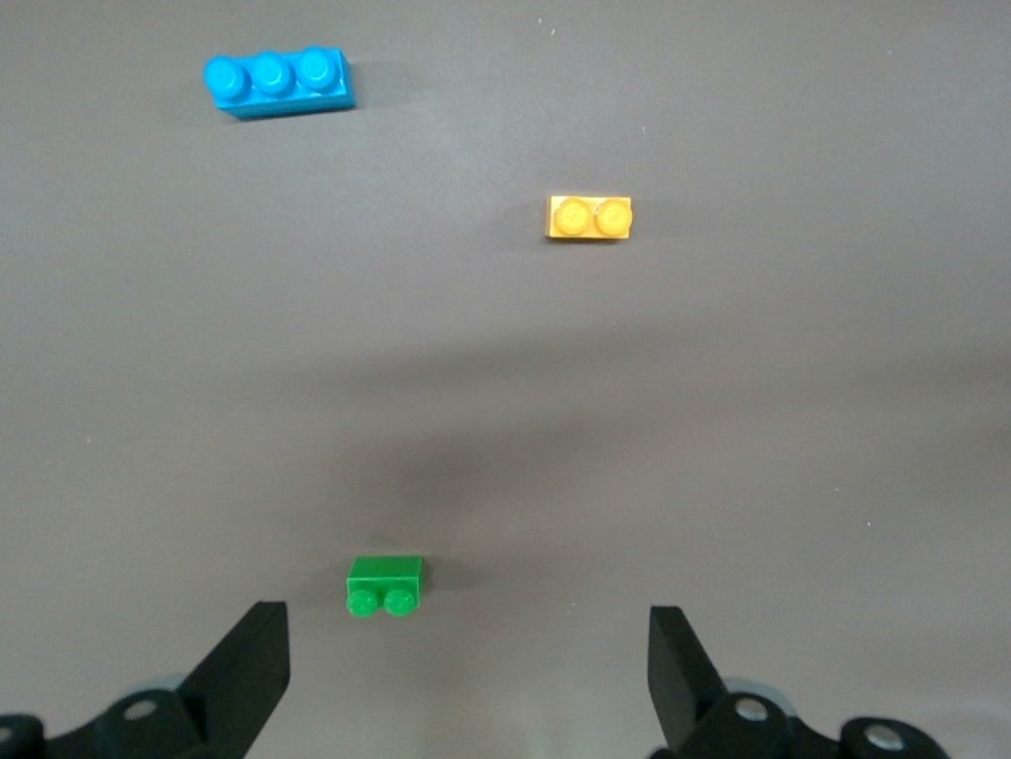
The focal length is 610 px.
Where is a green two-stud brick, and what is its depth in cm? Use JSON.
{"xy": [381, 581], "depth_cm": 54.4}
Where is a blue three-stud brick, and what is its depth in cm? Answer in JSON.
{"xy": [261, 86], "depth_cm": 41.6}
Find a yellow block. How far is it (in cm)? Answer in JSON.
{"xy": [577, 217], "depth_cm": 45.8}
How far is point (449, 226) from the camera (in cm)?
50.0
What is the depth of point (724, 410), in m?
0.556
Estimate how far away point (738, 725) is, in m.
0.100
